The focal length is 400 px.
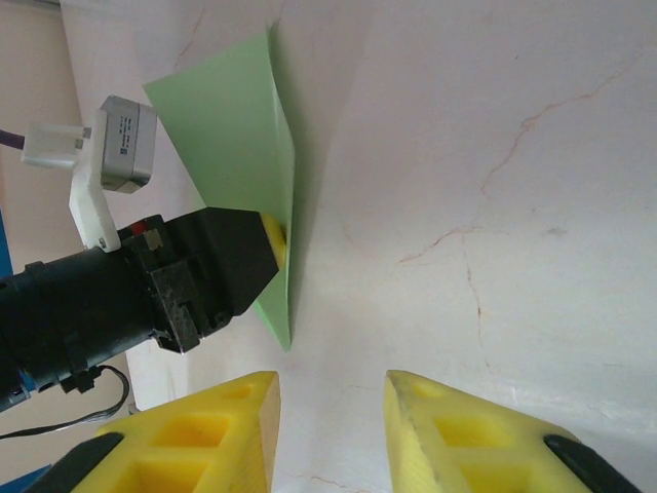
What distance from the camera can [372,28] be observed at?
0.190 metres

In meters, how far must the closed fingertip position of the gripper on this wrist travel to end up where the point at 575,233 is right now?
0.102

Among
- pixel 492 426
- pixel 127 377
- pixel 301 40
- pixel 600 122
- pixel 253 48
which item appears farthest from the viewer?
pixel 127 377

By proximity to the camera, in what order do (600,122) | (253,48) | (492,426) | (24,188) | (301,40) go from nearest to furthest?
(492,426), (600,122), (301,40), (253,48), (24,188)

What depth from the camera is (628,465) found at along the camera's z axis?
0.136m

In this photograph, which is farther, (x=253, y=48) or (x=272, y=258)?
(x=253, y=48)

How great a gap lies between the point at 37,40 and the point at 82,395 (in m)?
0.601

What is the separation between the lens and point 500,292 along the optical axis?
16.1 cm

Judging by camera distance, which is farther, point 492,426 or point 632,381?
point 632,381

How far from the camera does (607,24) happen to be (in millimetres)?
122

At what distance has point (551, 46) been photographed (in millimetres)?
134

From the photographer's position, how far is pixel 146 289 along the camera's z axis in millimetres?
194

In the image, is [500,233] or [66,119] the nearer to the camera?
[500,233]

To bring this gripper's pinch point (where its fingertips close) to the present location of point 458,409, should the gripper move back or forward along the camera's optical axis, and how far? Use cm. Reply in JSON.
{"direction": "back", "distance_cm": 2.2}

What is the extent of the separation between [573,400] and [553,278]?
4.5 cm

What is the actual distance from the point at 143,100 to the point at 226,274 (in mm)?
324

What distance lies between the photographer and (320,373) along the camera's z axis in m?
0.262

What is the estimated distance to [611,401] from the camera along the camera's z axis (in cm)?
13.6

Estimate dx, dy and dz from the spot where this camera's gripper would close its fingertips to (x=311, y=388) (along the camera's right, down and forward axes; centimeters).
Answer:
(-1.1, 6.3, 17.9)

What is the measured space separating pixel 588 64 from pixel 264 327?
25.4 centimetres

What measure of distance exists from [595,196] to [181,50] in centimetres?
34.1

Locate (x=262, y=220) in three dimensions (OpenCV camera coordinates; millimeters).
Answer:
(-36, -15, 229)

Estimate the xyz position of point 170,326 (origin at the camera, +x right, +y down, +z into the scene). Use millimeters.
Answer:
(-73, 37, 188)

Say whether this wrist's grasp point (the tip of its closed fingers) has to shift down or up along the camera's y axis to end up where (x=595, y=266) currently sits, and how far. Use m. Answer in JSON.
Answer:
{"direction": "up", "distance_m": 0.027}

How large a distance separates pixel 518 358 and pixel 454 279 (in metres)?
0.040

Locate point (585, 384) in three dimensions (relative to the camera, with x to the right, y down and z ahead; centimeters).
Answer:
(9.2, 4.9, 14.2)

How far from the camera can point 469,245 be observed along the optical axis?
16.8 cm
